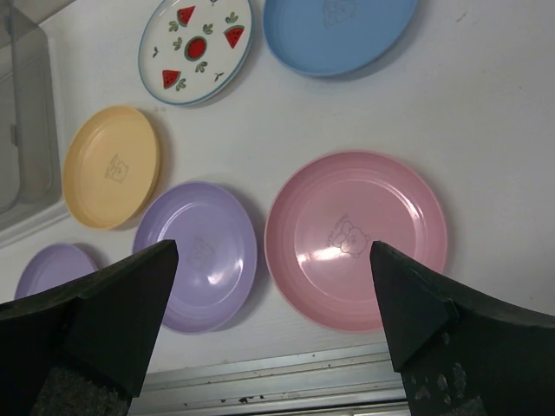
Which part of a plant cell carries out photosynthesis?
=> The chloroplast carries out photosynthesis in a plant cell.
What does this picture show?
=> It shows a set of colorful plates on a white surface, seen from above with dark gripper fingers in the foreground.
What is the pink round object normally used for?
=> It is a plate, normally used for serving or holding food.
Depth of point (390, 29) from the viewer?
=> 39.9 cm
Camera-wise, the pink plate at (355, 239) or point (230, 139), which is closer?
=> The pink plate at (355, 239)
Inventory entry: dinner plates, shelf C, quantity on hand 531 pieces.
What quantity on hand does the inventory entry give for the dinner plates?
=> The entry gives 531 pieces on hand.
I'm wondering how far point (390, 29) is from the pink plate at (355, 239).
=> 25.1 cm
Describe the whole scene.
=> Several round plates in pink, purple, yellow, blue and a white watermelon pattern lie spread out on a white surface. A clear plastic container sits at the left edge. Two dark gripper fingers reach in from the bottom corners.
